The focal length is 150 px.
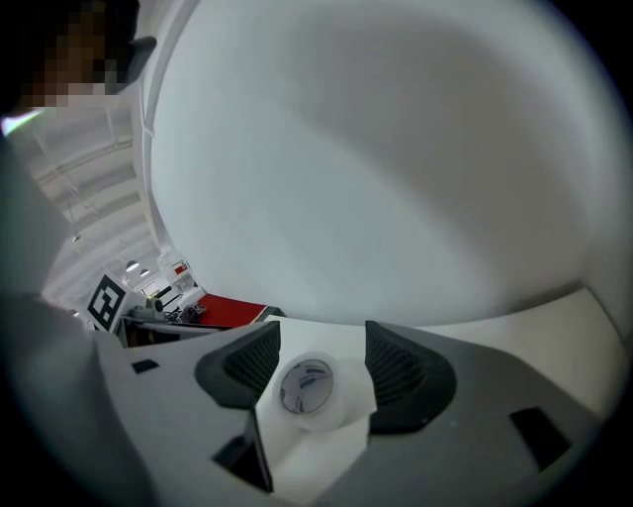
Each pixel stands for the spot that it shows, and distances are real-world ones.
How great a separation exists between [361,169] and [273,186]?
17.7 cm

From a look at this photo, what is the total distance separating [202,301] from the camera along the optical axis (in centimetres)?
104.9

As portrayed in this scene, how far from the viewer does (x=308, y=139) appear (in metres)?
0.205

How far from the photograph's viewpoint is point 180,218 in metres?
0.761

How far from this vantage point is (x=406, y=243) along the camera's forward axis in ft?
0.674

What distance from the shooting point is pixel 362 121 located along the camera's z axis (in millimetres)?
158

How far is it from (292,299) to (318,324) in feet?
0.390

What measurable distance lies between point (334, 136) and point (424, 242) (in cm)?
20.1

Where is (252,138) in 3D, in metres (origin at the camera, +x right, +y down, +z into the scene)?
(-0.134, -0.229, 0.250)

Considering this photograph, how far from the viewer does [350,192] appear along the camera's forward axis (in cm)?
21.6

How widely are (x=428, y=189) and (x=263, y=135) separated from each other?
0.296 m

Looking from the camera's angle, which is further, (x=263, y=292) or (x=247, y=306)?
(x=247, y=306)

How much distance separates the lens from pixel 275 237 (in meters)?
0.349

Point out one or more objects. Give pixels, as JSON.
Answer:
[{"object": "tape", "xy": [306, 385]}]

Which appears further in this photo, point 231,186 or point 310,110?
point 231,186

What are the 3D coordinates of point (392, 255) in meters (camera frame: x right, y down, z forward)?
(0.119, 0.010, 0.227)

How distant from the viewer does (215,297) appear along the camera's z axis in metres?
0.991

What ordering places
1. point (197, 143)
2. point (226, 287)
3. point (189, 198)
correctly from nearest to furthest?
point (197, 143) < point (189, 198) < point (226, 287)
